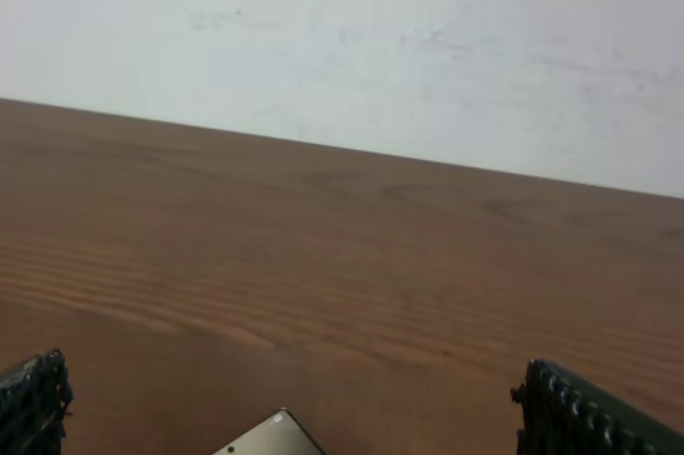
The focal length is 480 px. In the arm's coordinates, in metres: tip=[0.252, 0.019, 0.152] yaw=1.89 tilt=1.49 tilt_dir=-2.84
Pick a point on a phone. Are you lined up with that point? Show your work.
Phone: at (276, 454)
Going straight down, the gripper lands: below the image
Offset right in the image ~ 0.005 m
Offset up in the image ~ 0.086 m
Image right, in the arm's axes = (cos(yaw), sin(yaw)) = (cos(1.89), sin(1.89)) = (-0.314, 0.949)
Image up, in the arm's axes = (-sin(yaw), cos(yaw)) = (-0.949, -0.314)
Move = offset right * image right + offset up * image up = 0.005 * (-0.314, 0.949) + 0.086 * (-0.949, -0.314) = (-0.083, -0.022) m
Target = tip + move = (0.252, 0.019) + (-0.083, -0.022) = (0.169, -0.003) m
Length of the move = sqrt((-0.083)**2 + (-0.022)**2) = 0.086 m
Lined up (within 0.02 m)? 0.086 >= 0.02, so no
